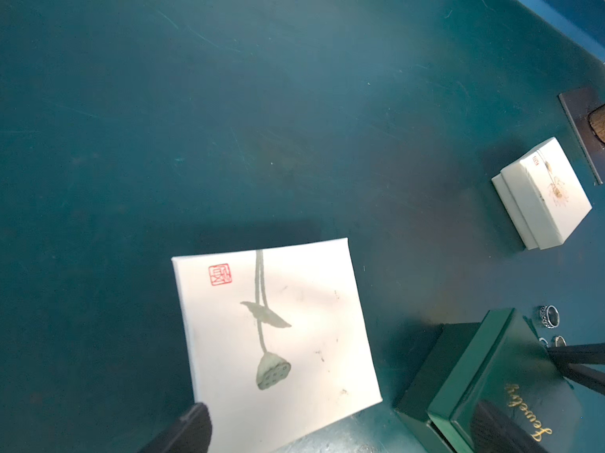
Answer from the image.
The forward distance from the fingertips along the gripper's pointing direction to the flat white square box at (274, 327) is 3.3 centimetres.
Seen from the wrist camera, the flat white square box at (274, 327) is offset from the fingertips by 3.2 centimetres to the left.
